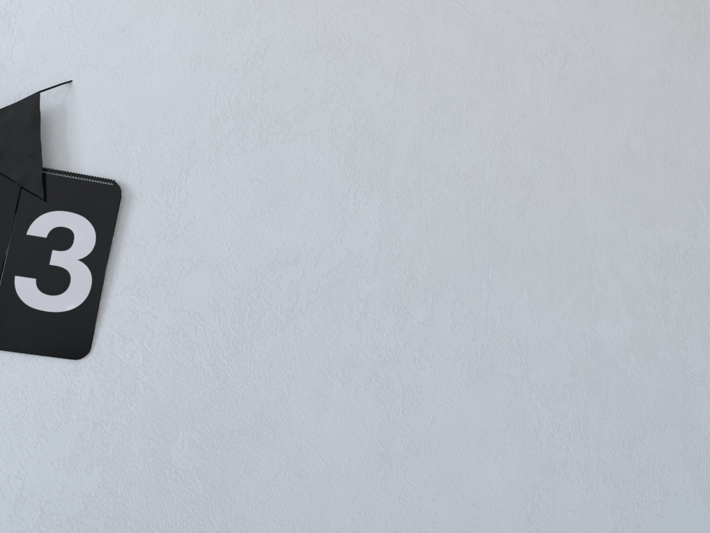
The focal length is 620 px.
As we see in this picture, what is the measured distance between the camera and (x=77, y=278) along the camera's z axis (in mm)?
1007

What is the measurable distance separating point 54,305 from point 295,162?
47 cm

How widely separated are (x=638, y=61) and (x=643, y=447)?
805 millimetres

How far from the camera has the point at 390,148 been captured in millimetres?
1173

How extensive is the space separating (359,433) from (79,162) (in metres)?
0.66

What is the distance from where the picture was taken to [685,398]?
1.22 metres

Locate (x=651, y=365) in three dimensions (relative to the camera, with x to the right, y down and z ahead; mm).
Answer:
(584, 194, 1217)

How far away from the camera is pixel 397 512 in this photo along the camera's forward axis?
1063 millimetres

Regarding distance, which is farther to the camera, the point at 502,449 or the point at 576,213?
the point at 576,213

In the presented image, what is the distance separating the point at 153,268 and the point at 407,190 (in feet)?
1.57

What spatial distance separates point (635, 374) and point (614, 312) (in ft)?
0.41

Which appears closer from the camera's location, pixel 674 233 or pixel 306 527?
pixel 306 527

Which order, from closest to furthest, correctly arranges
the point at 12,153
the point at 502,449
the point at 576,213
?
the point at 12,153 → the point at 502,449 → the point at 576,213

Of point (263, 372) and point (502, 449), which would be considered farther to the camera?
point (502, 449)

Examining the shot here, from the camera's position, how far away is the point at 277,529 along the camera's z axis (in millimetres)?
1016

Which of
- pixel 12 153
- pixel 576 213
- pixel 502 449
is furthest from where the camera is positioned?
pixel 576 213

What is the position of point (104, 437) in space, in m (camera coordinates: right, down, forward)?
(-0.40, 0.27, 0.98)

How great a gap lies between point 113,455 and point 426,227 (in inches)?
26.2

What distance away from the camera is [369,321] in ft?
3.64

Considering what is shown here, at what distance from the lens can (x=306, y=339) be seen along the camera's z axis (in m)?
1.08

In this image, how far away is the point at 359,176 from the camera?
115 centimetres

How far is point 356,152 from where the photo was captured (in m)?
1.16

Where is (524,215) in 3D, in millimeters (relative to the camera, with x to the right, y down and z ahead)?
(332, -99, 1212)
